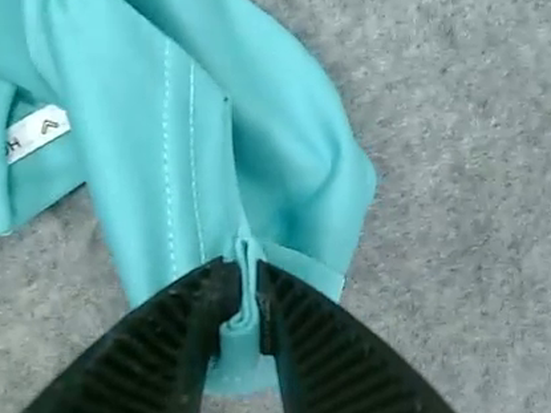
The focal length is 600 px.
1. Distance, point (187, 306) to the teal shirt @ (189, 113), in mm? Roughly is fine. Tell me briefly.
About 59 mm apart.
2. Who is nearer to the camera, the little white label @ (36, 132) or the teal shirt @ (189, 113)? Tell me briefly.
The teal shirt, it seems.
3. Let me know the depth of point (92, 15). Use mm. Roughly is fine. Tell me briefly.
Around 151 mm.
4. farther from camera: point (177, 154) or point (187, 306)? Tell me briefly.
Farther: point (177, 154)
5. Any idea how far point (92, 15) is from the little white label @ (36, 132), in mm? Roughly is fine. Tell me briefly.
49 mm
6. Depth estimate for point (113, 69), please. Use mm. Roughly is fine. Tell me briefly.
Roughly 152 mm.
